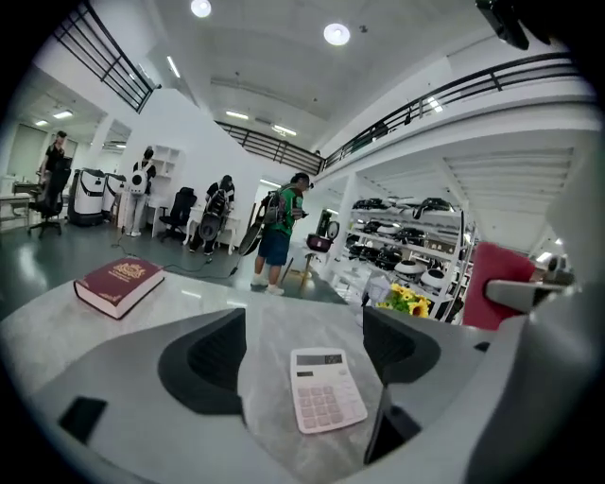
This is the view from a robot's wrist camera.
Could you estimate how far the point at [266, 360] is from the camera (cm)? 22cm
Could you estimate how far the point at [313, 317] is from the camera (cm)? 42cm
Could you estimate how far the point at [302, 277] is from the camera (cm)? 215cm
